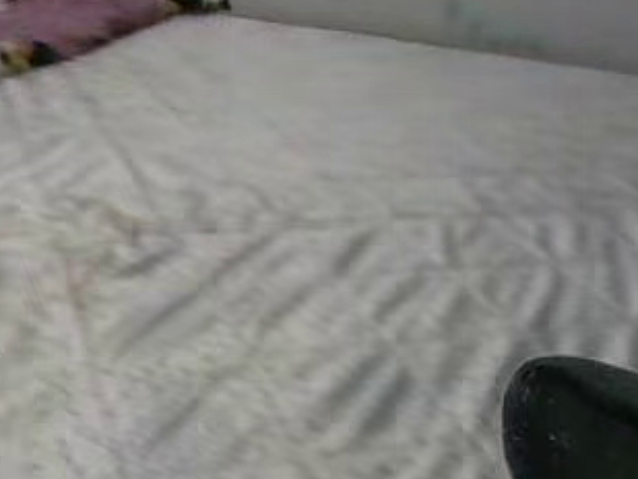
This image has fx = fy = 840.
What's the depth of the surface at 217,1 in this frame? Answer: 151.1 cm
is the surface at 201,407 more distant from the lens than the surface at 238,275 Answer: No
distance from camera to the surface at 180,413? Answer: 45.7 cm
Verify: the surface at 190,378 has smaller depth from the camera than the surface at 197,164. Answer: Yes
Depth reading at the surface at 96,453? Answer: 41.9 cm
